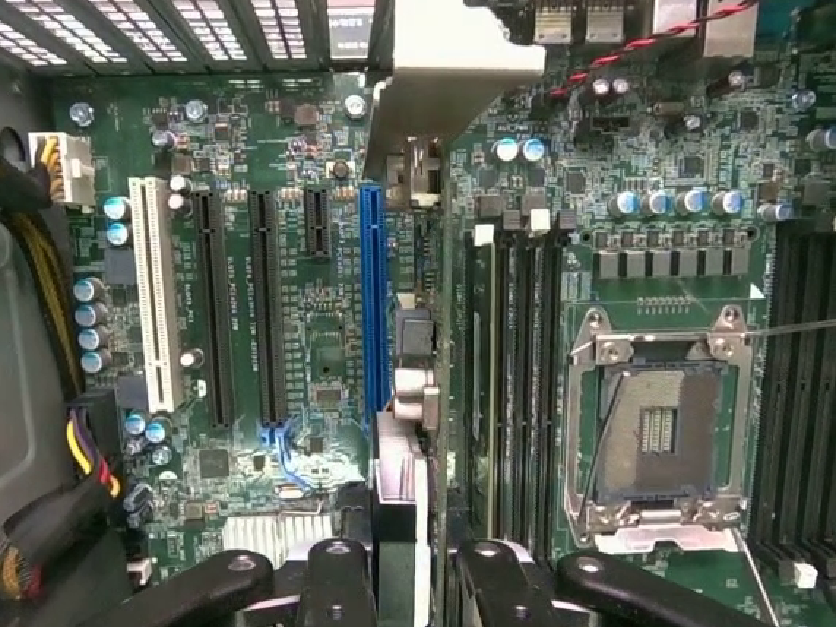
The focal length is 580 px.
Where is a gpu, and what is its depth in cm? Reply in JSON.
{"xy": [398, 491], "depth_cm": 12.7}
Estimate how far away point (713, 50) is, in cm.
18.7
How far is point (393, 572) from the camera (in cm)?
12.2
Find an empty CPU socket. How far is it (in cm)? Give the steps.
Location: (661, 426)
Edge pixels: (567, 428), (749, 428)
Size in pixels = 749 - 567 = 182 px
Physical size ≈ 7.8 cm
Depth = focal length * physical size / size in pixels = 580 * 7.8 / 182 = 24.9 cm
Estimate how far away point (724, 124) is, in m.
0.219
